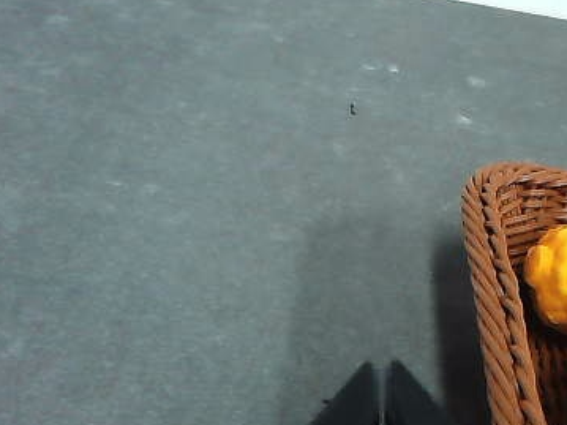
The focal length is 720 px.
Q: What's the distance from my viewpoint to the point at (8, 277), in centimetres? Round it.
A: 31 cm
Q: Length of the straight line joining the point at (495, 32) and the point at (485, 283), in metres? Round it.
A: 0.47 m
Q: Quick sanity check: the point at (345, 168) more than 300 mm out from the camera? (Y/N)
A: Y
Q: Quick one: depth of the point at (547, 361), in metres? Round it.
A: 0.28 m
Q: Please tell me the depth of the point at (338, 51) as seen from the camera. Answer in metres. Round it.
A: 0.56 m
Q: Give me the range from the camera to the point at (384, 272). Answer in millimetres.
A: 340 mm
